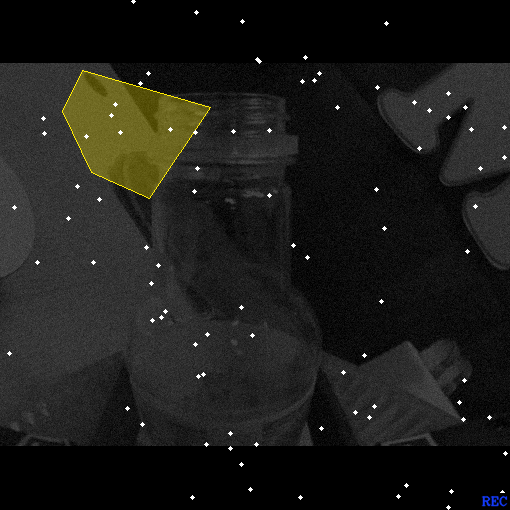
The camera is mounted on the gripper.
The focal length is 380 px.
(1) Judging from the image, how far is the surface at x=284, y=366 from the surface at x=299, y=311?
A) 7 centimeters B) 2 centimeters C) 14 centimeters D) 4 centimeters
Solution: B
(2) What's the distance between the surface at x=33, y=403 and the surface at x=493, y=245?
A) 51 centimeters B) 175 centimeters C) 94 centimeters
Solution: A
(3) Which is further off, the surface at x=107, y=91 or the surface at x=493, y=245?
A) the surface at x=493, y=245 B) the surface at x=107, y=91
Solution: B
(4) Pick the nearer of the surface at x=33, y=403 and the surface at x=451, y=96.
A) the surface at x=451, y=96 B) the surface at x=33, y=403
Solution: B
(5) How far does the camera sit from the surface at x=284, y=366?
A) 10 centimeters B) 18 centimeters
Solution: A
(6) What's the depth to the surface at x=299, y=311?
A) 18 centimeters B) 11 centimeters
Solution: B
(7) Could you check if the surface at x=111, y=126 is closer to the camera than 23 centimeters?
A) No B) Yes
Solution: A
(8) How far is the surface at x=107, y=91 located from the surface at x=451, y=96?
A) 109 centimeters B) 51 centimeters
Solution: B
